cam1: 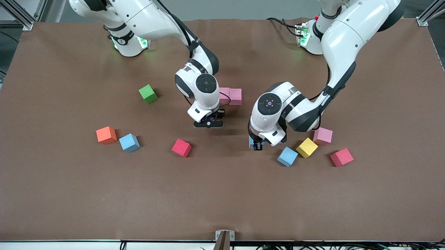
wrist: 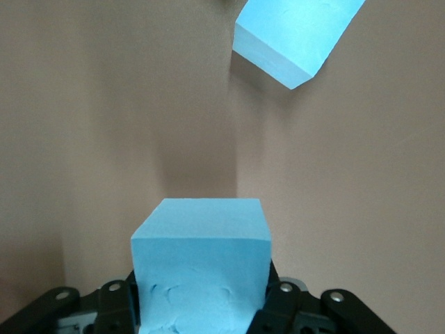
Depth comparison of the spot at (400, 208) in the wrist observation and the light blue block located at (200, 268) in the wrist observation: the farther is the spot at (400, 208) in the wrist observation.
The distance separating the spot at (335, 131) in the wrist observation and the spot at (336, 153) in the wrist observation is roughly 1.9 cm.
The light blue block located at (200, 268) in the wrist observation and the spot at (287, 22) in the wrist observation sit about 15.1 cm from each other.
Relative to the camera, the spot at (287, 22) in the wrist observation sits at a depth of 16.6 cm.
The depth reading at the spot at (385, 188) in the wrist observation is 24.3 cm.
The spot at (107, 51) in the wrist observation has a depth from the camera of 22.4 cm.
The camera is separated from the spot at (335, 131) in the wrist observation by 23.5 cm.
